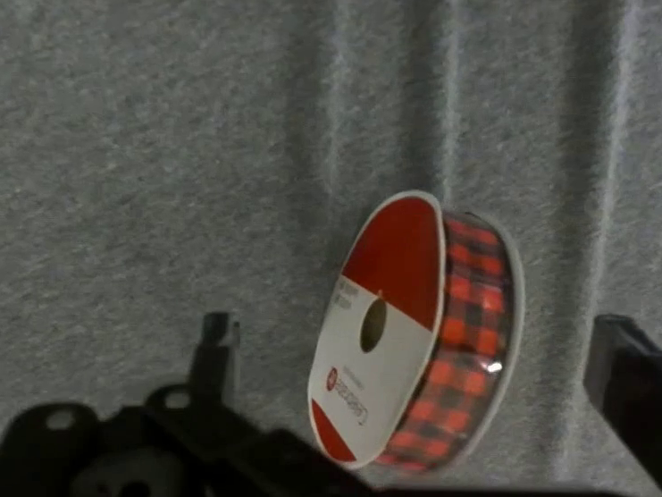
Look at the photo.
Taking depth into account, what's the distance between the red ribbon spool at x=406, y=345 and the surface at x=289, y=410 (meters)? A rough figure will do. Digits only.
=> 0.11
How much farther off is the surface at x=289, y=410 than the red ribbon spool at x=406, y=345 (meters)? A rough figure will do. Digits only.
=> 0.09
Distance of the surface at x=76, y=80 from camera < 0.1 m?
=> No.
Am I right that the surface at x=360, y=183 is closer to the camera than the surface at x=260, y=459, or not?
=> No.
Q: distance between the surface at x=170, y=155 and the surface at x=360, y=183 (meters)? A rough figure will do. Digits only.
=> 0.07
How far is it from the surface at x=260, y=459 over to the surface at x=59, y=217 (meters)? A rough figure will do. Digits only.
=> 0.18
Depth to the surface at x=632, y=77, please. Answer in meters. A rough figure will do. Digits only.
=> 0.28
